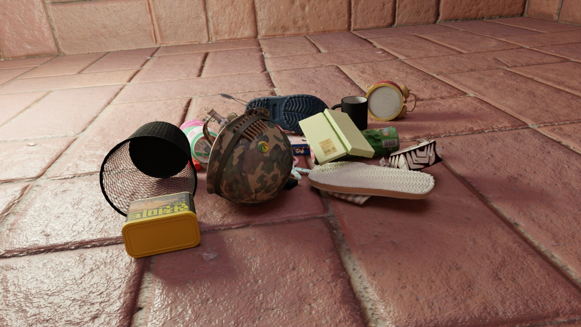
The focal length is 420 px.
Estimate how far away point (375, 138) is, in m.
1.020
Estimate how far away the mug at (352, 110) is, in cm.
124.2
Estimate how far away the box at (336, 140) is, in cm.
99.4
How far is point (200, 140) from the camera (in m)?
1.066
